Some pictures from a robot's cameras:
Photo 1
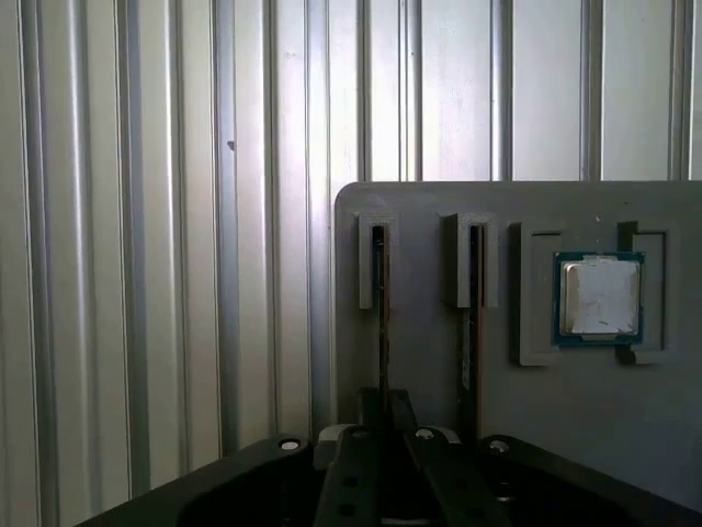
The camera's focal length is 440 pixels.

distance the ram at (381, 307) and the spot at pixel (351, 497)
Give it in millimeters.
92
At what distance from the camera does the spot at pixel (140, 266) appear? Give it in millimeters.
183
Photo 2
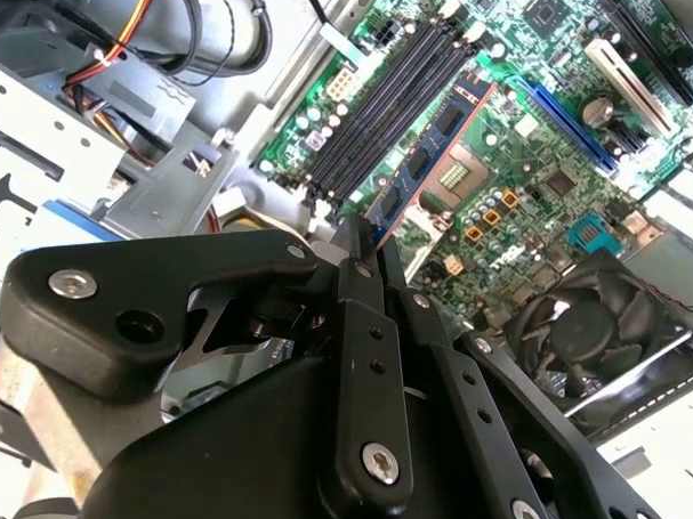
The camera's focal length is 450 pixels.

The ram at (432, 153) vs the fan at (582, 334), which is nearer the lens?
ram
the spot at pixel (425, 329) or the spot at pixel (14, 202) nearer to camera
spot at pixel (425, 329)
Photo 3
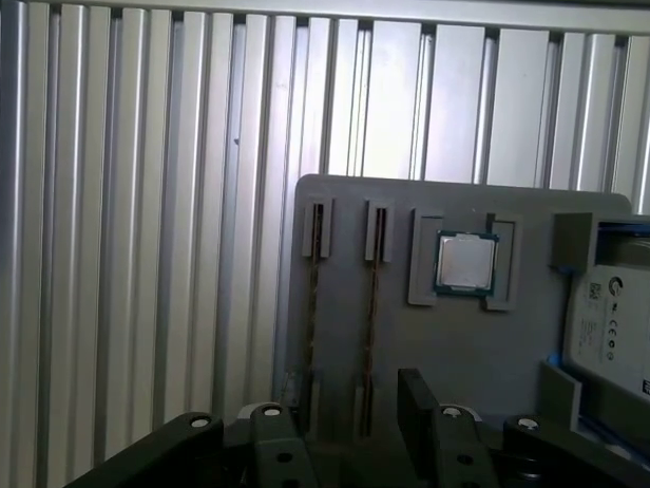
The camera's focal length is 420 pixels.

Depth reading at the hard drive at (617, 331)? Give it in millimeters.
207
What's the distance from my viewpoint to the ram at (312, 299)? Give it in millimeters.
258
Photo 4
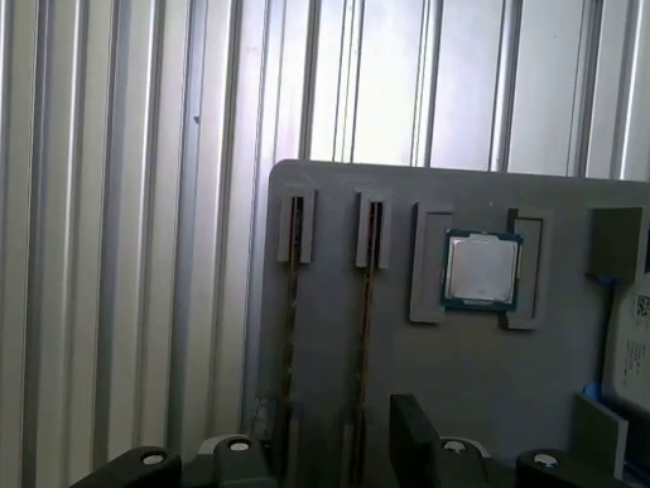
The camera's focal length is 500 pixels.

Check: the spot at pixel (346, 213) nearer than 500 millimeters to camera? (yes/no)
yes
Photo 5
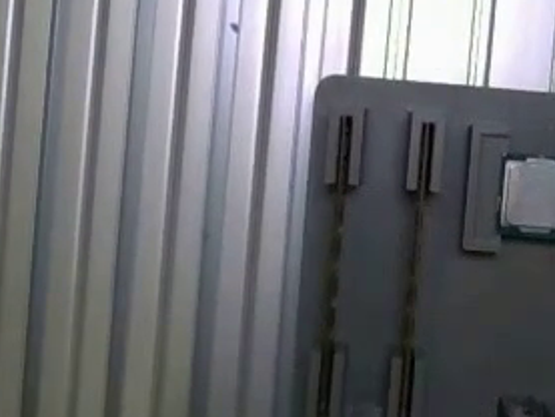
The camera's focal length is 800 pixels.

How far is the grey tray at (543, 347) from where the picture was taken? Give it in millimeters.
358
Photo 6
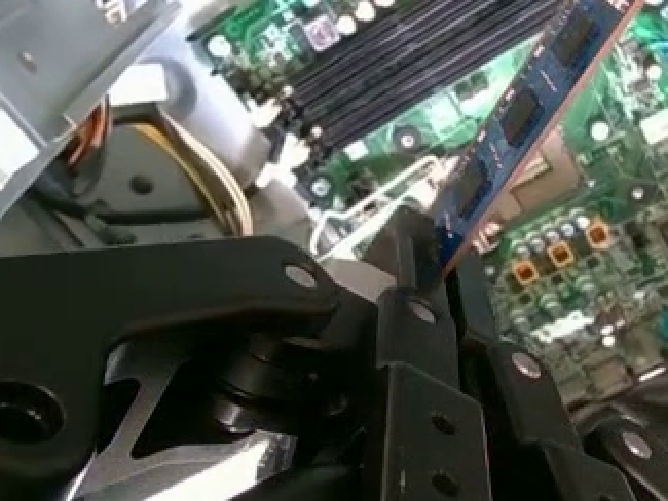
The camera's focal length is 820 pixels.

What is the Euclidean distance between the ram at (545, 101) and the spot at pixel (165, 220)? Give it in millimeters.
271
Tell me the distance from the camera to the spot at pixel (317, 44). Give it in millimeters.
323
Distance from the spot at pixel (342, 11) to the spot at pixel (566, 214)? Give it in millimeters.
133
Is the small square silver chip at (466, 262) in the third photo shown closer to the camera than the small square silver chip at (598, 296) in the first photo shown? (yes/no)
no
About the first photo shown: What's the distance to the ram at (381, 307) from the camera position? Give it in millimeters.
171
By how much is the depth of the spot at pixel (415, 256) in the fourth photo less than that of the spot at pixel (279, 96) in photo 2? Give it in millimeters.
71
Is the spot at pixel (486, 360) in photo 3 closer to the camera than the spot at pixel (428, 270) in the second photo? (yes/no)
yes
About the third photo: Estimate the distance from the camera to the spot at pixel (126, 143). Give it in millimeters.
268
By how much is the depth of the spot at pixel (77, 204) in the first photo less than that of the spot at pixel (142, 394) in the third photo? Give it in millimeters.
95
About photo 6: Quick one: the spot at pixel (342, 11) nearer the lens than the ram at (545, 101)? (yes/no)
no
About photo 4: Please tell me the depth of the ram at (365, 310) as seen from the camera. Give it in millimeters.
248
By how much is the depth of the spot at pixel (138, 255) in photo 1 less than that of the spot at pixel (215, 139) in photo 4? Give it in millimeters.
71
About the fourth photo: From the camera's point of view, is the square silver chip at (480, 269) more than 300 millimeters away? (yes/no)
no
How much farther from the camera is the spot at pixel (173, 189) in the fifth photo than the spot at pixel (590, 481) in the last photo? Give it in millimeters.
293
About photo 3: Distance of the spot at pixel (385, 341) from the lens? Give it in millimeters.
260
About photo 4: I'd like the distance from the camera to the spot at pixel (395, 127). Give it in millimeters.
254
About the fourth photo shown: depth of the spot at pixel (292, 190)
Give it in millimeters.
235
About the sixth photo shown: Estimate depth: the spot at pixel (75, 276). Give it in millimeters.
90
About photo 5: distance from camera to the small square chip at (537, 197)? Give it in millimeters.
343
